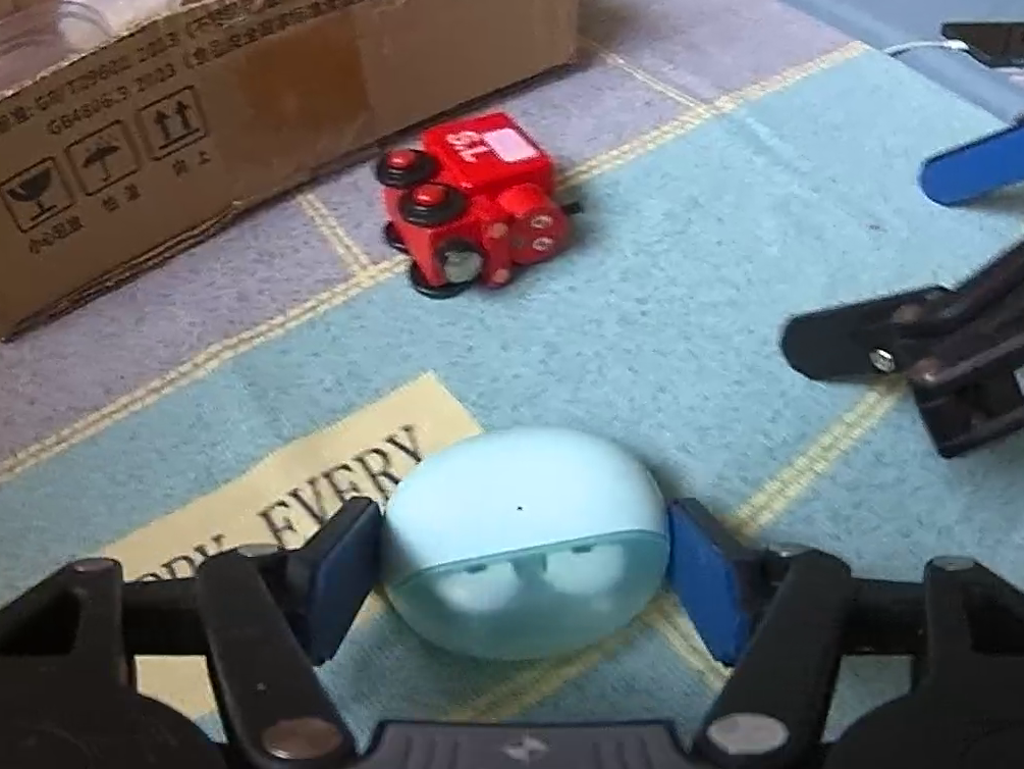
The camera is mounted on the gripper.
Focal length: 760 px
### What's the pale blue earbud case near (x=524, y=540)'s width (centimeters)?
approximately 5.3 cm

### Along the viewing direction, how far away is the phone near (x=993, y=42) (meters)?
approximately 0.575 m

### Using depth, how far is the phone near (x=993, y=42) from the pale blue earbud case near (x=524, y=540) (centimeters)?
approximately 69.8 cm

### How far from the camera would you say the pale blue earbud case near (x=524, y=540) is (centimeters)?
approximately 13.2 cm

